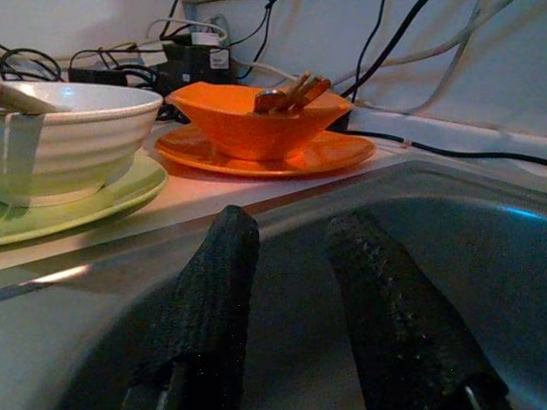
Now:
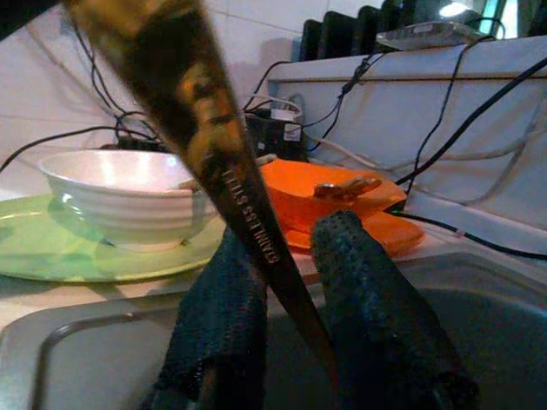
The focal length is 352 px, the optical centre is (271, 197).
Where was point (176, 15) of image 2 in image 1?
moved
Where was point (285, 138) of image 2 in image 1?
[212, 66]
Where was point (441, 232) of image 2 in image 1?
[388, 144]
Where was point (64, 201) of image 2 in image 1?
out of view
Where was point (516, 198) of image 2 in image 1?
[460, 98]
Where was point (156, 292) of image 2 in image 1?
[74, 248]
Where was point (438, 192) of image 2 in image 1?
[382, 104]
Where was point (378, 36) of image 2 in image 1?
out of view
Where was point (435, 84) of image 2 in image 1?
out of view
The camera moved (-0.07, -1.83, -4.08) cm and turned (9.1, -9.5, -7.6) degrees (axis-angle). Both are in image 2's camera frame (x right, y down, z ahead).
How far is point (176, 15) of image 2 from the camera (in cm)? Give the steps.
Same point in image 1: it moved, so can't triangulate
Estimated depth ≈ 4.9 cm
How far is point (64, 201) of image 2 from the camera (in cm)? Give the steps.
Same point in image 1: out of view, so can't triangulate
Estimated depth ≈ 24.3 cm
